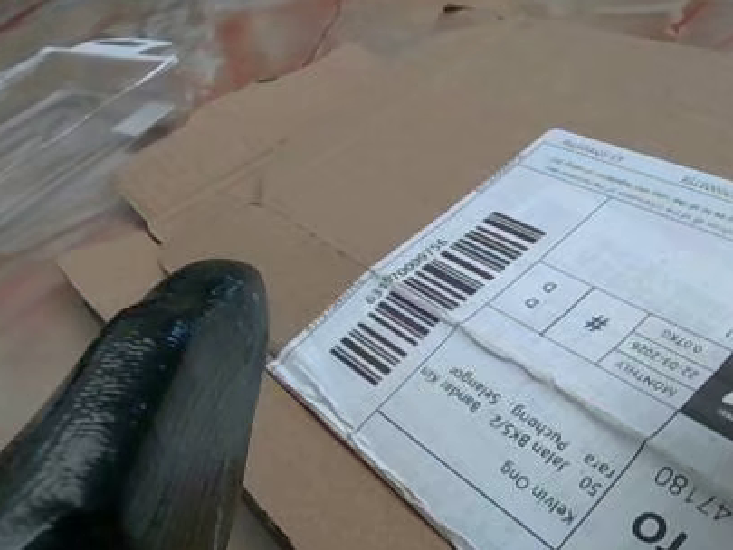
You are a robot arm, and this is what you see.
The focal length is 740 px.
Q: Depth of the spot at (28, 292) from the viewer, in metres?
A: About 0.198 metres.
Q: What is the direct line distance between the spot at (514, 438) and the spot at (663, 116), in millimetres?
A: About 102 millimetres.
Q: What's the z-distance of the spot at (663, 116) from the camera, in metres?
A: About 0.177 metres.
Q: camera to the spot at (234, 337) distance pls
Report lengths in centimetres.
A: About 8.7 centimetres.
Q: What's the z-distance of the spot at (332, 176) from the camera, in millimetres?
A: About 192 millimetres.
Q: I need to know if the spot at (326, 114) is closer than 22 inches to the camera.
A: Yes.
